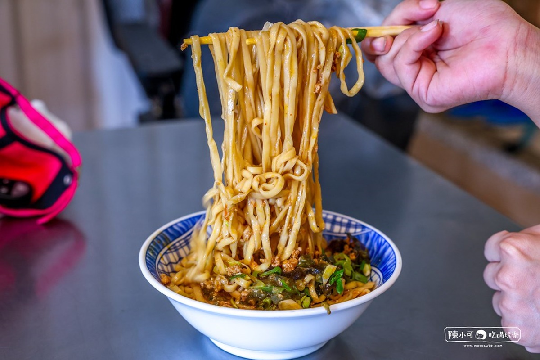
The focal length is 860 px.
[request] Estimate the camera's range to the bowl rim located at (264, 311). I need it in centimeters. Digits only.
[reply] 49.7
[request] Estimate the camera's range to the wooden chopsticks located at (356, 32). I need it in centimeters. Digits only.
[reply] 58.5
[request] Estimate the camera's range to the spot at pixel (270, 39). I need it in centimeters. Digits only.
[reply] 54.8
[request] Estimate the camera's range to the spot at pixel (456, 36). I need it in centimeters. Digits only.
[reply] 64.8
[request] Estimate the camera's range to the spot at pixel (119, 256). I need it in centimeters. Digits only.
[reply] 67.0
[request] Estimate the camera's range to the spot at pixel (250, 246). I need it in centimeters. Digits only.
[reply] 56.6
